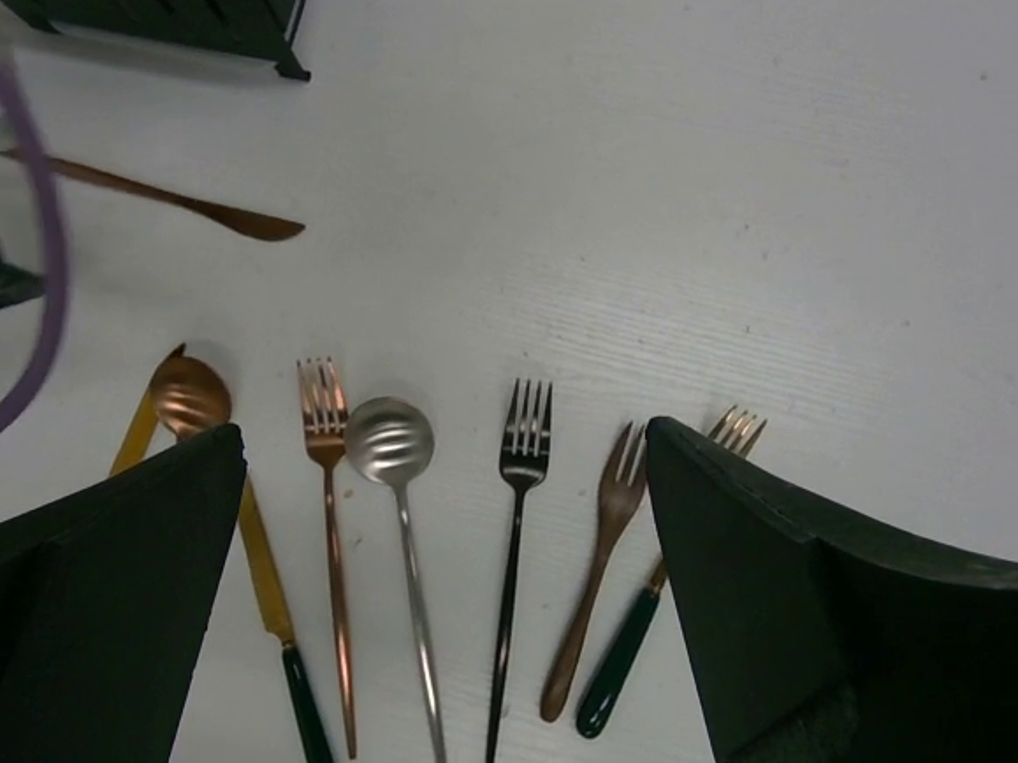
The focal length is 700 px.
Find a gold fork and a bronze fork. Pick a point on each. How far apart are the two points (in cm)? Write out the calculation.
Gold fork: at (320, 392), depth ≈ 39.3 cm
Bronze fork: at (626, 473), depth ≈ 37.8 cm
Gap in the image plane ≈ 17.5 cm
Depth gap = 39.3 - 37.8 = 1.5 cm
Distance = sqrt(gap in the image plane^2 + depth gap^2) = sqrt(17.5^2 + 1.5^2) = 17.6 cm
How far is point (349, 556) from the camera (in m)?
0.385
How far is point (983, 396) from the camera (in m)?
0.375
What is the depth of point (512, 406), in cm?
38.1
